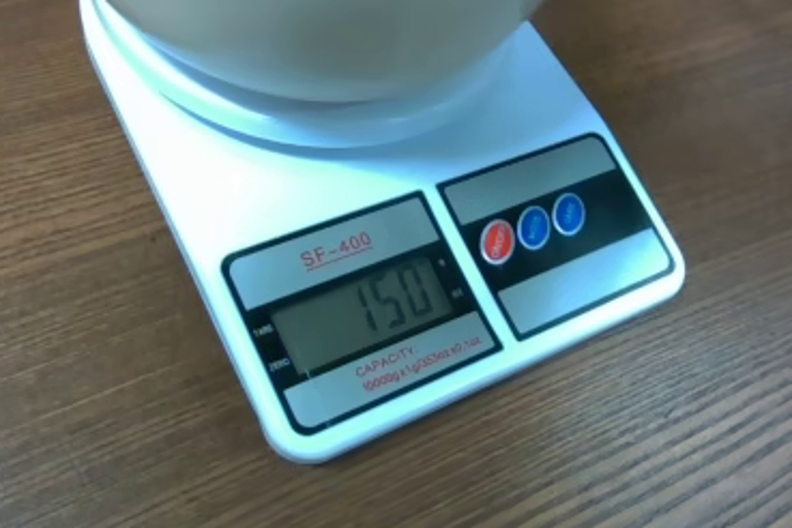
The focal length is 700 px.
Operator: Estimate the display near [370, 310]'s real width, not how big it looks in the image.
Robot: About 20 mm.
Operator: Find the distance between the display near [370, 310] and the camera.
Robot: About 200 mm.
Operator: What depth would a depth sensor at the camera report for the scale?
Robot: About 211 mm.
